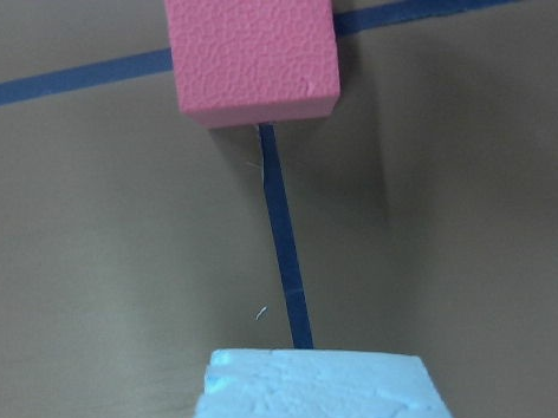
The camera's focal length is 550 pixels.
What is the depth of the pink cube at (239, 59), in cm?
19.3
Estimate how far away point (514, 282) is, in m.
0.268
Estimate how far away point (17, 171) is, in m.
0.265
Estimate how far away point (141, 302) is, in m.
0.275
